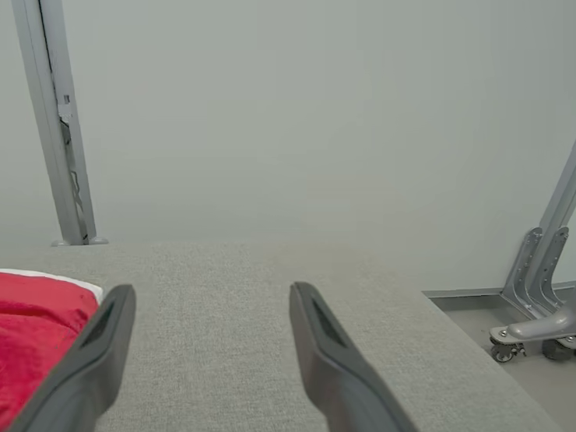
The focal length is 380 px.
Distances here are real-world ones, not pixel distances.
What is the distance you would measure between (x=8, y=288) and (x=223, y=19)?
536mm

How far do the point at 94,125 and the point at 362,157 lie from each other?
49.8cm

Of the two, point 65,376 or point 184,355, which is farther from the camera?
point 184,355

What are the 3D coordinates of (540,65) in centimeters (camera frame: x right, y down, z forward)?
(45.7, -27.5, 80.8)

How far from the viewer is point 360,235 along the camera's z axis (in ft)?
2.812

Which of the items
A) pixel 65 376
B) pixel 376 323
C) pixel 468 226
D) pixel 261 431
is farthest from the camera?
pixel 468 226

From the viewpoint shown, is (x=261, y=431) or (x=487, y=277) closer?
(x=261, y=431)

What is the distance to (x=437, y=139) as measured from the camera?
81.4 cm

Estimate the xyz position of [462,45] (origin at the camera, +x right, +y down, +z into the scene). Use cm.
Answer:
(29.9, -29.7, 74.9)

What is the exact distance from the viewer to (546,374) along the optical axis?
2.854ft

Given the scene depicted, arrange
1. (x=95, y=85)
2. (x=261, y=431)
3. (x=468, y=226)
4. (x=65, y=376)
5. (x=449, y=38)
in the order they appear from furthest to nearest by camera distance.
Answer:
(x=468, y=226)
(x=449, y=38)
(x=95, y=85)
(x=261, y=431)
(x=65, y=376)

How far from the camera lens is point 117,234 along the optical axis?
0.700 m

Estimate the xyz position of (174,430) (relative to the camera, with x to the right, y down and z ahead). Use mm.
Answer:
(-66, 127, 215)

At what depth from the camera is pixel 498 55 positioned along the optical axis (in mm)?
777

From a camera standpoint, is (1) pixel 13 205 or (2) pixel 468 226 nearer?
(1) pixel 13 205

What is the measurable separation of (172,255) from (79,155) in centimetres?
34.8

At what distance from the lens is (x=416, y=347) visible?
12.81 inches

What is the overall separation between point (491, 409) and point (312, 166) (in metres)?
0.541

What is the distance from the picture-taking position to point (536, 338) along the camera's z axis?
35.21 inches

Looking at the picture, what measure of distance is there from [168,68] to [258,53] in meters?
0.151

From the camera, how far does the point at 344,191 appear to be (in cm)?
80.3

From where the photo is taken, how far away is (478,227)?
93.3cm

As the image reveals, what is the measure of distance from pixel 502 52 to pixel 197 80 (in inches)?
21.61
